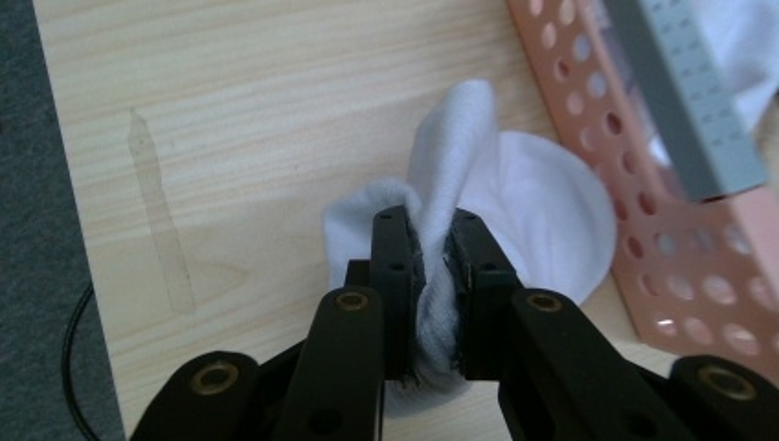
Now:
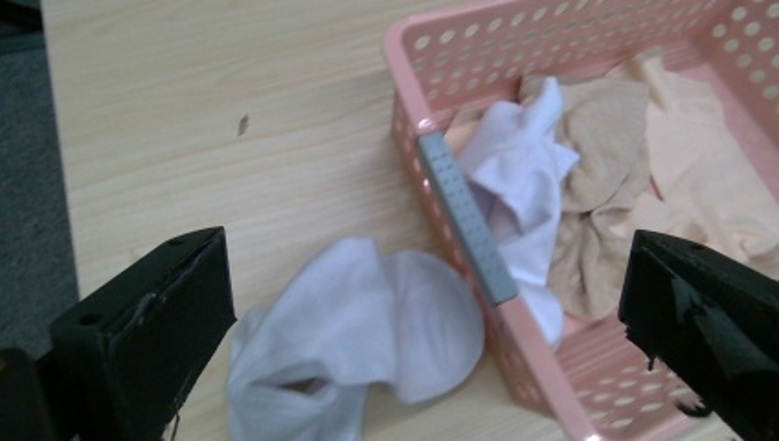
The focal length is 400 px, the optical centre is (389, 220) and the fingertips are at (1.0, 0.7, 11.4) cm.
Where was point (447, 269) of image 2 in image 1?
[569, 157]
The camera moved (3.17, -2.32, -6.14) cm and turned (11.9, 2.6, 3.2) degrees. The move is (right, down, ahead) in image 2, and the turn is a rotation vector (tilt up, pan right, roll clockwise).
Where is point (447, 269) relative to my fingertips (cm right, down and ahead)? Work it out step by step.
Same point in image 1: (569, 157)
Lens distortion: small
Corrected for the turn = (569, 157) rotated by (-11.9, -2.6, -3.2) degrees = (544, 232)
Disparity in x = 544 - 447 = 97 px
Pixels from centre = 544 - 389 = 155 px
Depth = (focal length · move right - pixels from centre · move ahead) / disparity = (400 · 3.17 - 155 · (-6.14)) / 97 = (1268 - (-951.7)) / 97 = 2219.7 / 97 = 22.9 cm
Right of the camera = (x - centre x) · depth / focal length = (447 - 389) · 22.9 / 400 = 3.3 cm
Down from the camera = (y - centre y) · depth / focal length = (269 - 220) · 22.9 / 400 = 2.8 cm
From the fingertips = (right, down, depth) - fingertips = (3.3, 2.8, 22.9) - (1.0, 0.7, 11.4) = (2.3, 2.1, 11.5) cm
Would the fingertips close on that exact spot? no
